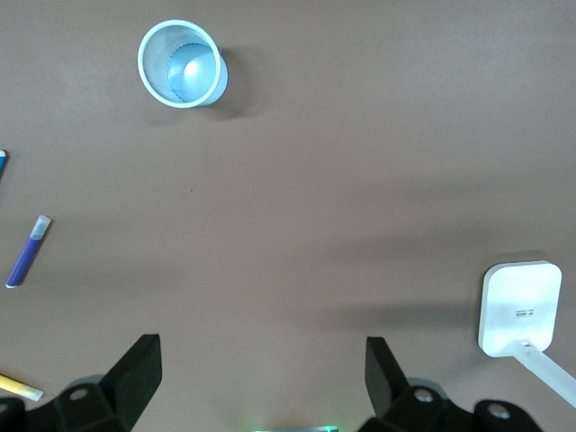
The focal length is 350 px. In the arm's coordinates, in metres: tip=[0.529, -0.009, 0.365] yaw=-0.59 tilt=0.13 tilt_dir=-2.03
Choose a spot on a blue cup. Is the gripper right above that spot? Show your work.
Blue cup: at (183, 65)
Going straight down, the gripper lands at: (276, 197)
Gap right in the picture ≈ -0.122 m
Gap up in the picture ≈ 0.186 m
Picture right, in the arm's axes = (cos(yaw), sin(yaw)) = (cos(-0.59), sin(-0.59)) = (0.831, -0.556)
Picture up, in the arm's axes = (-sin(yaw), cos(yaw)) = (0.556, 0.831)
Move = gap right × picture right + gap up × picture up = -0.122 × (0.831, -0.556) + 0.186 × (0.556, 0.831) = (0.002, 0.222) m
Goal = tip + move = (0.529, -0.009) + (0.002, 0.222) = (0.531, 0.213) m
Length of the move = √(0.002² + 0.222²) = 0.222 m
Lined up (within 0.02 m)? 0.222 ≥ 0.02, so no
